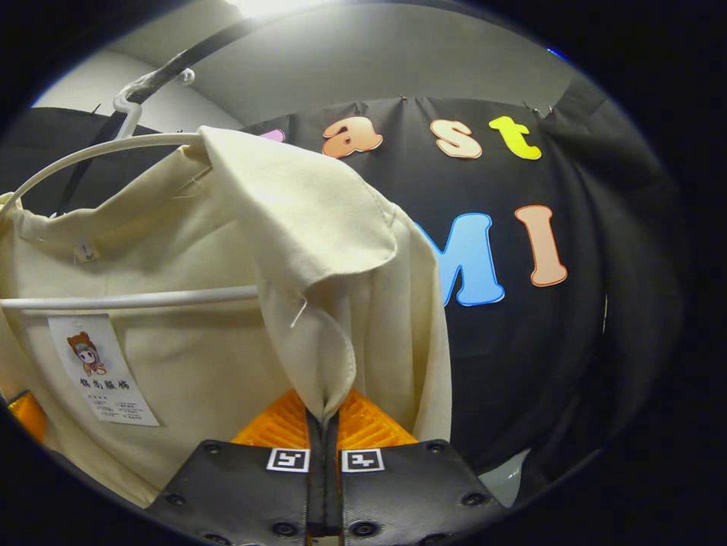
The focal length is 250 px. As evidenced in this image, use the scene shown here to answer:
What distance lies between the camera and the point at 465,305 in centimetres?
69.0

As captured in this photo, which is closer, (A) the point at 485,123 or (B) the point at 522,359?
(B) the point at 522,359

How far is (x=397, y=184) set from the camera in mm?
762

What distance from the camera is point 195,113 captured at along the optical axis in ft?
4.275

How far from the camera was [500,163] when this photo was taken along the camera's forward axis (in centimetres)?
71.8

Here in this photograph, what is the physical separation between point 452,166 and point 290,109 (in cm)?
200.2

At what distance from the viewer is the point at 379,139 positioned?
0.793 metres

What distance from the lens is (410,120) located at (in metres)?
0.801

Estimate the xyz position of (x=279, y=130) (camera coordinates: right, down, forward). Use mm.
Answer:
(-339, -730, 861)

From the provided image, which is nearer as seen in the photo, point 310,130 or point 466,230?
point 466,230

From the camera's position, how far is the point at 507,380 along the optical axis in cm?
63.9

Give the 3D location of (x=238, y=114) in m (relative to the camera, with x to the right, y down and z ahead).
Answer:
(-1.166, -1.863, 1.730)

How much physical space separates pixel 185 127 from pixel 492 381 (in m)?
2.721

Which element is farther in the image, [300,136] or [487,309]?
[300,136]

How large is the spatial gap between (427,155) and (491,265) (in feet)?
1.583

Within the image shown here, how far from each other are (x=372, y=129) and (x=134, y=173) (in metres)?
1.078

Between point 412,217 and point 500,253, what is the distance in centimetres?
31.4

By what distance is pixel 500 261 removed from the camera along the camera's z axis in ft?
2.228

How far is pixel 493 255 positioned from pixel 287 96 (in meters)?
2.246

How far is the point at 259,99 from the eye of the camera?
156.6cm

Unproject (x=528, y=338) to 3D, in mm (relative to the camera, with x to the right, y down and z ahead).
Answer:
(557, 233, 642)
